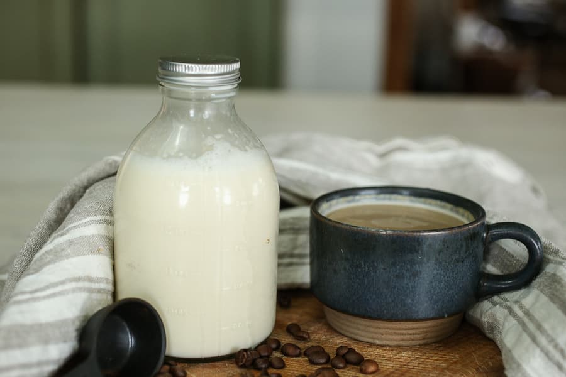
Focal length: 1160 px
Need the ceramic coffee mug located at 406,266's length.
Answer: close to 0.123m
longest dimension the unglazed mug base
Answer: Somewhere around 0.070m.
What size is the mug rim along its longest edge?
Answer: Best guess, 0.101m.
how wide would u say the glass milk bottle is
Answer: Best guess: 0.083m.
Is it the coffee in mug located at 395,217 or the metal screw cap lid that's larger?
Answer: The coffee in mug is physically larger.
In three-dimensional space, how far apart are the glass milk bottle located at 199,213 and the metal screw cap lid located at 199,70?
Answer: About 0.072m, straight-line.
